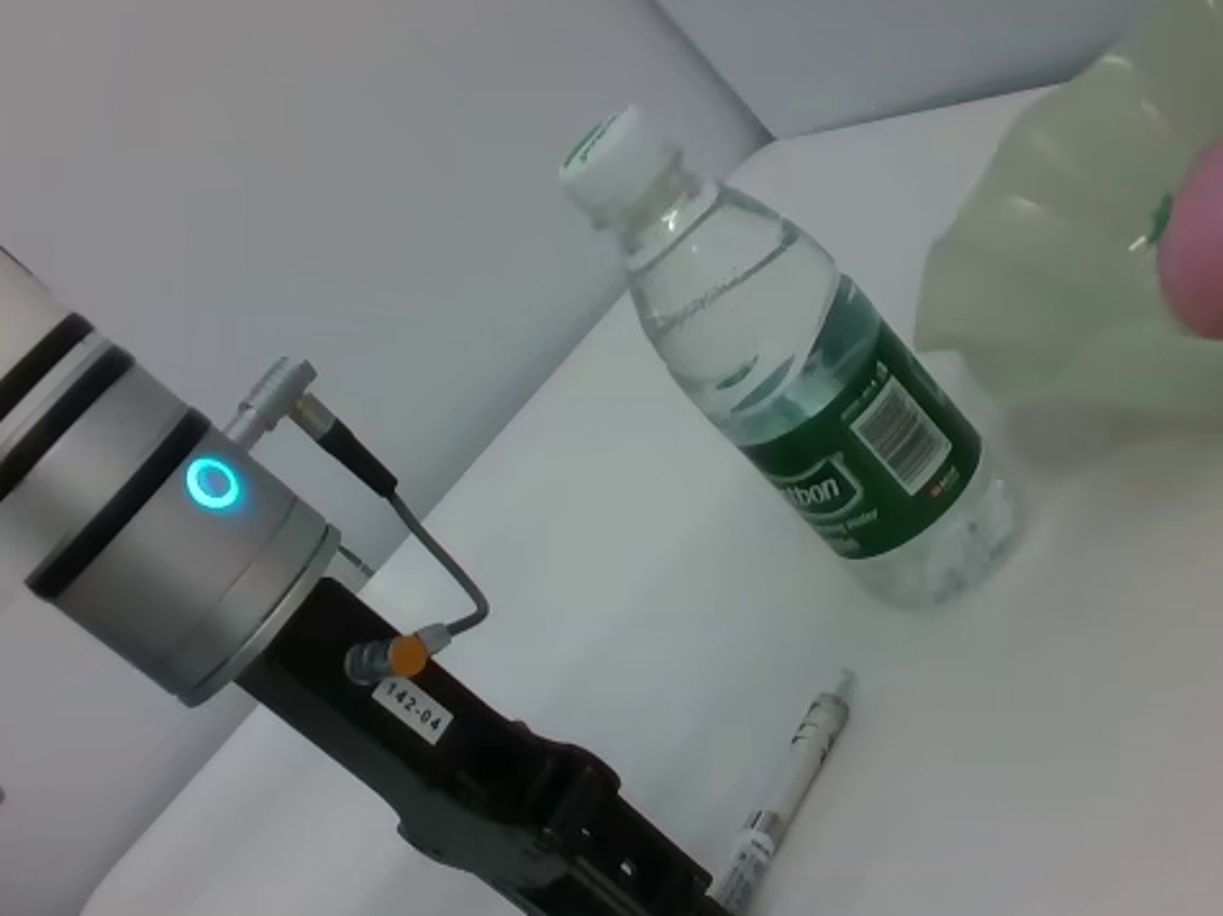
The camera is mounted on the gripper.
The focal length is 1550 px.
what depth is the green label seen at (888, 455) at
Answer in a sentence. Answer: Along the camera's viewing axis, the green label seen at (888, 455) is 45.4 cm out.
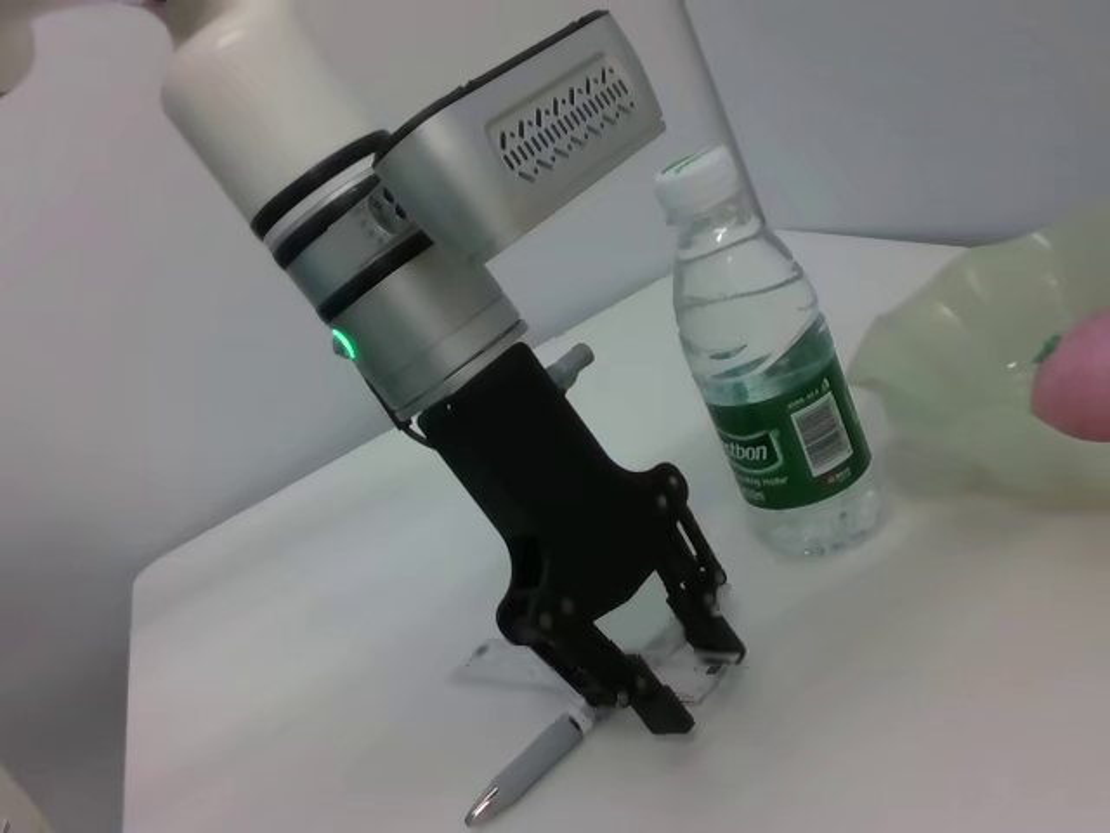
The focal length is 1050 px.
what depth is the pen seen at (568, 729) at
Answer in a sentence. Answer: Along the camera's viewing axis, the pen seen at (568, 729) is 41.3 cm out.
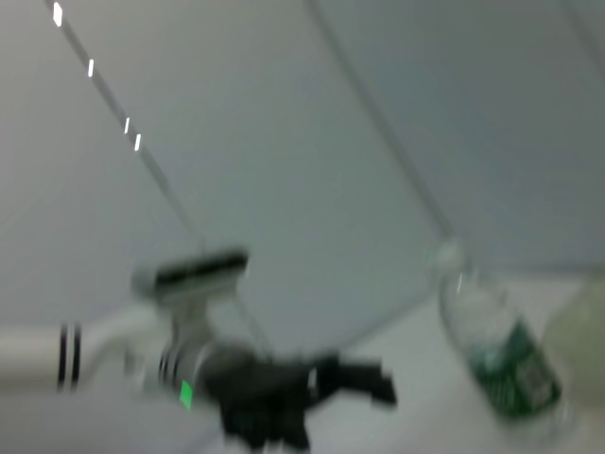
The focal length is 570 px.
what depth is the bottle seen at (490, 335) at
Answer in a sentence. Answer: Along the camera's viewing axis, the bottle seen at (490, 335) is 43.6 cm out.
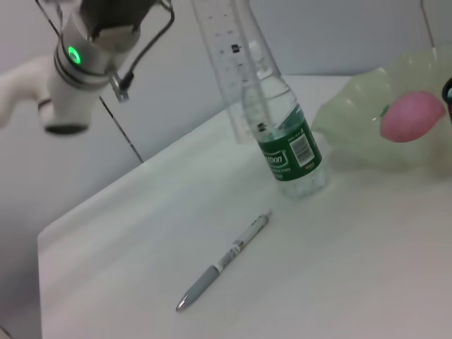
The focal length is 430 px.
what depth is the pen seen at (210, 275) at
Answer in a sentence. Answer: Along the camera's viewing axis, the pen seen at (210, 275) is 43.3 cm out.
